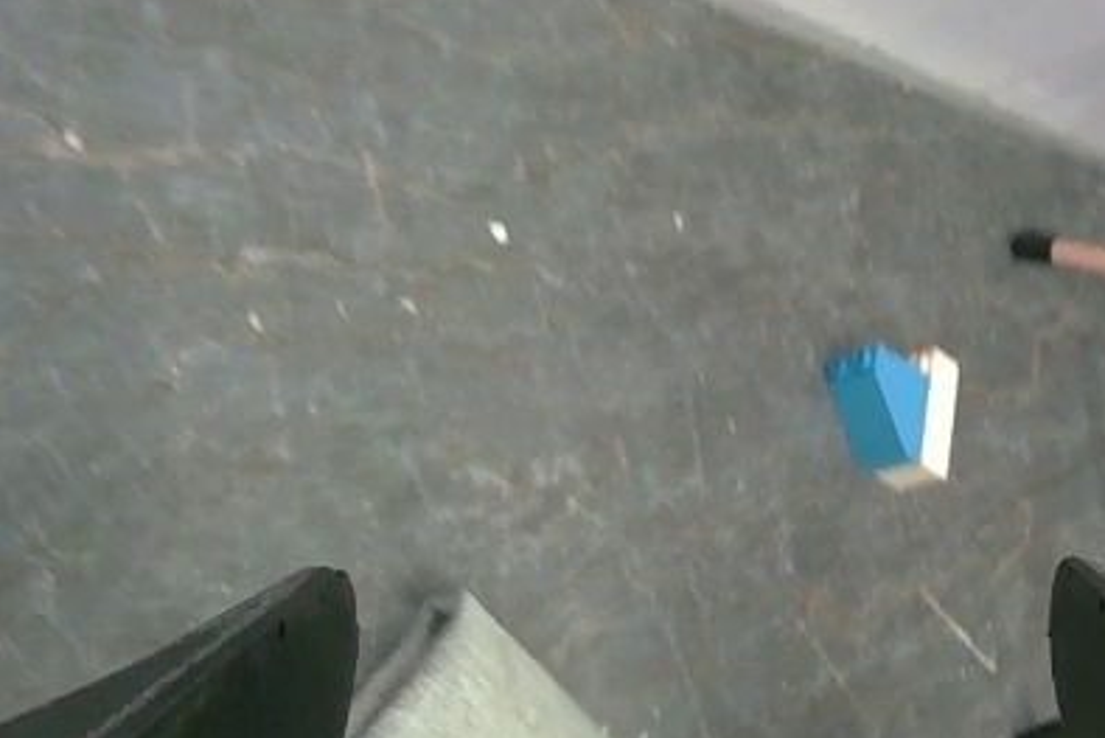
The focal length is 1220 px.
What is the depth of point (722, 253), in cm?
56.9
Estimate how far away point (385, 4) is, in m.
0.478
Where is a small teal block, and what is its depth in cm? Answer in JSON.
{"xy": [879, 385], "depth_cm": 57.8}
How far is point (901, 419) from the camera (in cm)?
58.1
